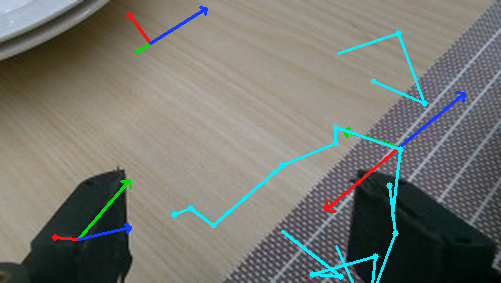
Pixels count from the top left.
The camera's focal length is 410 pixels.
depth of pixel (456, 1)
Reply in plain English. I'd say 9.7 in.
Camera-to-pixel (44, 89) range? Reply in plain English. About 7.6 in from the camera.
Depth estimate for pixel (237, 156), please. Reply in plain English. Around 6.8 in.
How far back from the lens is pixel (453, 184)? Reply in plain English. Its depth is about 6.6 in.
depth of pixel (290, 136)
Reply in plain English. 7.1 in.
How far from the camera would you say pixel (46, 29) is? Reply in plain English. That's 6.4 in.
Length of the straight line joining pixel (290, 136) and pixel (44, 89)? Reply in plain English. My estimate is 4.7 in.
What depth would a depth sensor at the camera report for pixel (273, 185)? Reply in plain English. 6.5 in from the camera.
